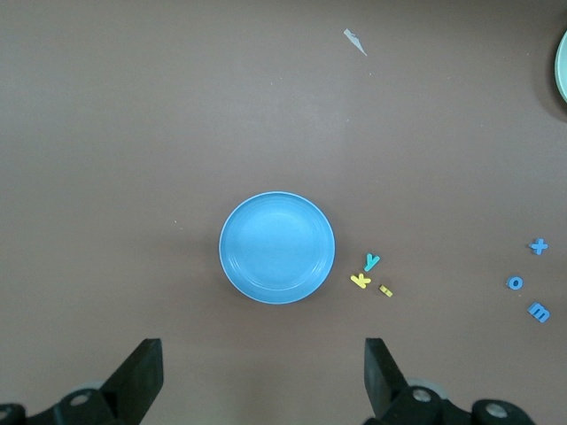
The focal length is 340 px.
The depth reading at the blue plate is 608mm.
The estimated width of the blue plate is 199mm.
